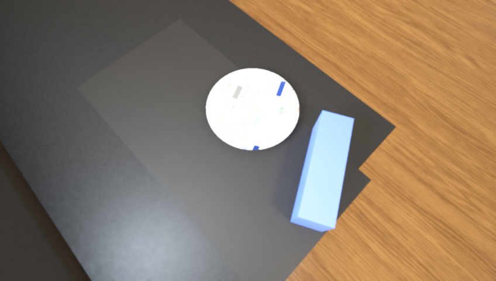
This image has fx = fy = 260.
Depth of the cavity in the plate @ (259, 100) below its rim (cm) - 1.6 cm
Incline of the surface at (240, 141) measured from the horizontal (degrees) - 23°
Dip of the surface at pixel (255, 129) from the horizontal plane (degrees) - 0°
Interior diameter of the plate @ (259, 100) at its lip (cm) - 21.8 cm
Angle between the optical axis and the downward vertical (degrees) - 23°
